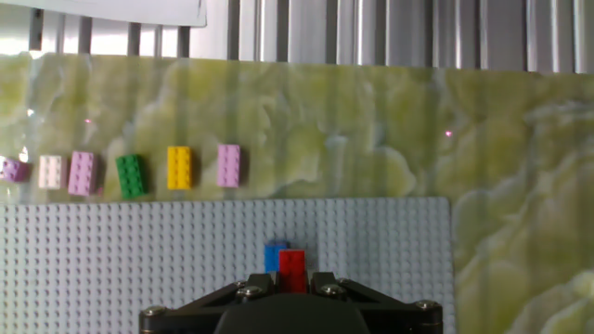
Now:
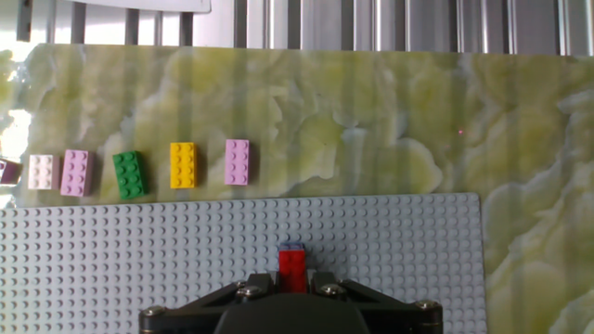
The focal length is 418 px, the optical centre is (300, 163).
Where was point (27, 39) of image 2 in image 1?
[38, 48]
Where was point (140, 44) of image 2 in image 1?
[141, 55]
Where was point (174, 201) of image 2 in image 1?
[171, 201]
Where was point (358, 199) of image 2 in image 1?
[339, 201]
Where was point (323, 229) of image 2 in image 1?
[307, 228]
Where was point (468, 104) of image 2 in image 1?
[441, 115]
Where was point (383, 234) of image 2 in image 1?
[362, 233]
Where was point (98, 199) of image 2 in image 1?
[102, 198]
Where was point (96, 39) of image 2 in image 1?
[101, 50]
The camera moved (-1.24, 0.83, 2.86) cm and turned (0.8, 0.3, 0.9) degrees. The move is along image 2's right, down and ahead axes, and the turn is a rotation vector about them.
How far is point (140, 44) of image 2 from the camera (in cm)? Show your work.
Match in image 1: (141, 55)
Lens distortion: small
Corrected for the turn = (141, 55) rotated by (-0.8, -0.3, -0.9) degrees = (137, 64)
Shift in y = 64 − 44 = 20 px
Pixels from centre = 64 − 163 = -99 px
Depth = (focal length × move down − pixels from centre × move ahead) ÷ shift = (418 × 0.83 − (-99) × 2.86) ÷ 20 = (346.94 − (-283.14)) ÷ 20 = 630.08 ÷ 20 = 31.5 cm
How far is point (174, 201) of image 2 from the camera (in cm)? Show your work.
Match in image 1: (171, 201)
Lens distortion: small
Corrected for the turn = (171, 201) rotated by (-0.8, -0.3, -0.9) degrees = (169, 209)
Shift in y = 209 − 201 = 8 px, too small to triangulate
Depth by eye ≈ 29.8 cm
